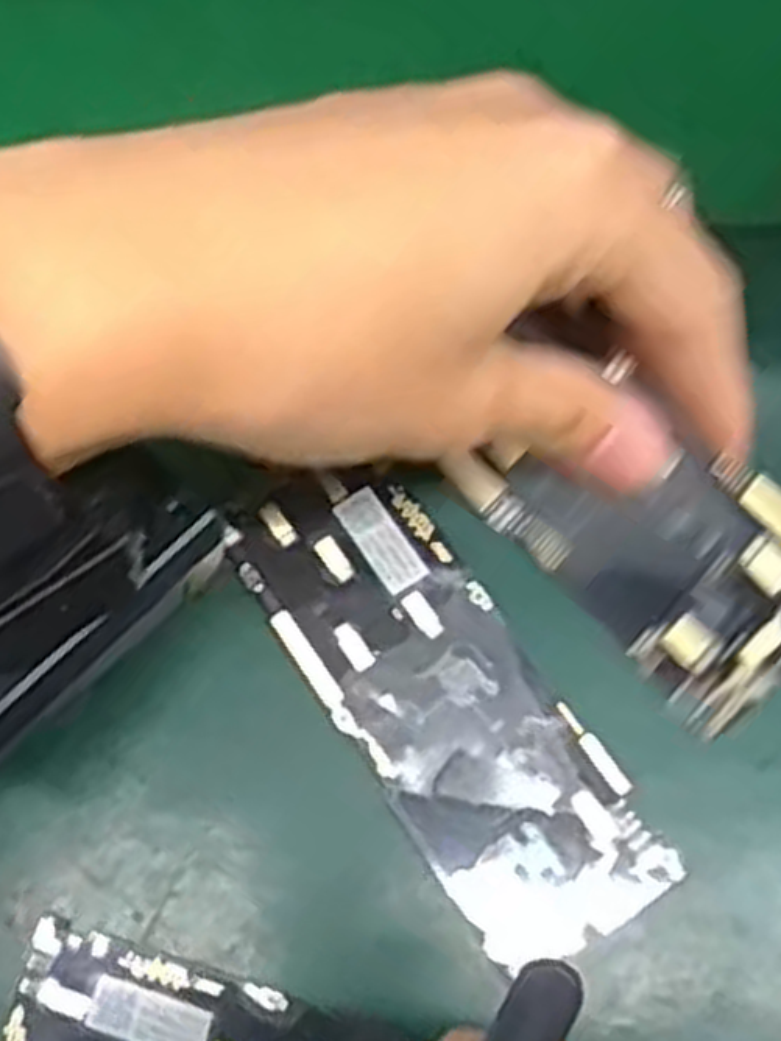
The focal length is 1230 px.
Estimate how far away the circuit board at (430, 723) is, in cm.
27.3
